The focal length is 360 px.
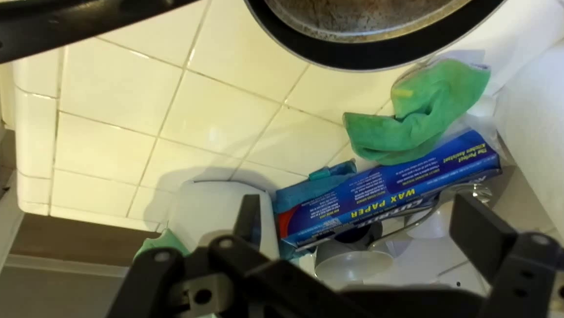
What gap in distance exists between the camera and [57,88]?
1.215 ft

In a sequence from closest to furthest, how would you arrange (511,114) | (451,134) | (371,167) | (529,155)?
(529,155), (511,114), (451,134), (371,167)

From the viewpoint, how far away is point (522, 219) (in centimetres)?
49.7

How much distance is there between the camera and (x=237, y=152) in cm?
47.5

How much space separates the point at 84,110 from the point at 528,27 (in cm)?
47.8

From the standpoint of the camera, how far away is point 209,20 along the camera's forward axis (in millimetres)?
326

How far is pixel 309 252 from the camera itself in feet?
2.25

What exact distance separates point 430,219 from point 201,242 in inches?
14.04

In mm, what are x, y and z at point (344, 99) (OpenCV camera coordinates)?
(74, -70, 419)

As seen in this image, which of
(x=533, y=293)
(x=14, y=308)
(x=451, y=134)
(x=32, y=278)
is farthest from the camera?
(x=32, y=278)

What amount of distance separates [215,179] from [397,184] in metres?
0.25

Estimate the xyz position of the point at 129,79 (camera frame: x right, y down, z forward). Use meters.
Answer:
(-0.155, -0.080, 0.369)

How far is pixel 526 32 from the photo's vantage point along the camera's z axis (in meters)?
0.37

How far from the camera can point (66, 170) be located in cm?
47.6

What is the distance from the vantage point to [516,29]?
0.36 m

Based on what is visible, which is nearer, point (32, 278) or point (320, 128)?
point (320, 128)

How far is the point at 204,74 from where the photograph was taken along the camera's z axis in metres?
0.37

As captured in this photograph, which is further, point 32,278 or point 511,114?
point 32,278

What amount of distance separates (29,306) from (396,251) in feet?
9.67

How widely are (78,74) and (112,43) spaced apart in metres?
0.06

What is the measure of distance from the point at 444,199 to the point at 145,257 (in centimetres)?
45.9

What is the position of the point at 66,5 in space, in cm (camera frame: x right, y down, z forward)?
(-11.6, -8.3, 19.8)

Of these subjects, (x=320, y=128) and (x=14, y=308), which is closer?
(x=320, y=128)
